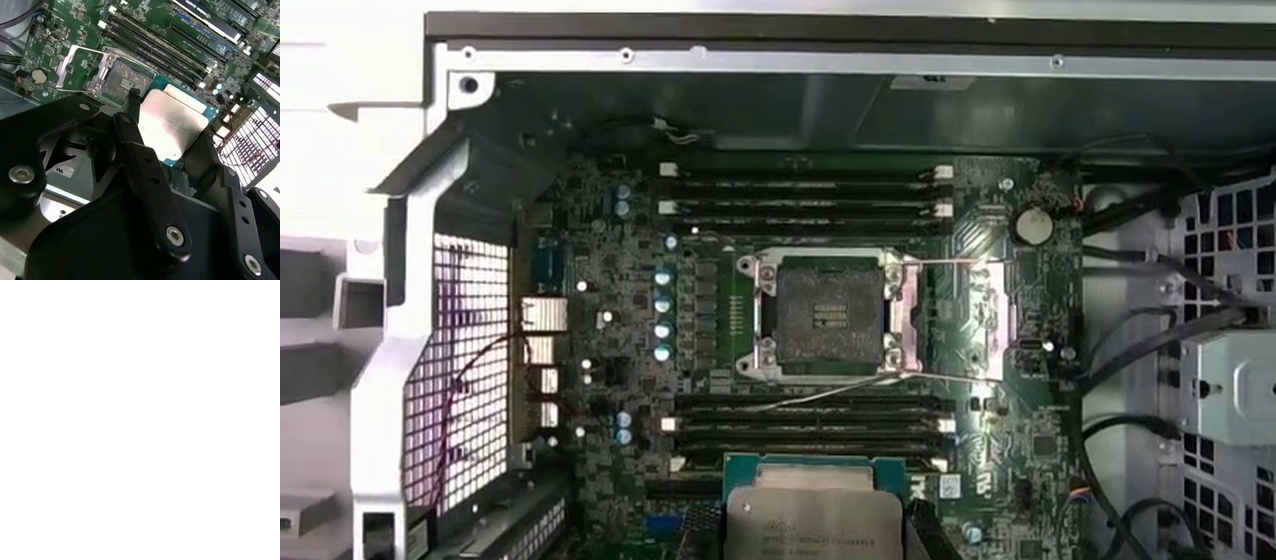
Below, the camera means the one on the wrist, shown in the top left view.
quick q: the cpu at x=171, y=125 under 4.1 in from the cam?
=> Nope
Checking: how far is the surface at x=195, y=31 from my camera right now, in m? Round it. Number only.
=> 0.29
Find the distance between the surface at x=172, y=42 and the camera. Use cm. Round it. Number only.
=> 30
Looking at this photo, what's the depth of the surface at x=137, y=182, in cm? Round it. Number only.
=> 7
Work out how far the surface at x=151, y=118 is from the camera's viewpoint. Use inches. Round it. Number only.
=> 6
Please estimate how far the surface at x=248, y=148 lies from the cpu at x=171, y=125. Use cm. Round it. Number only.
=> 18
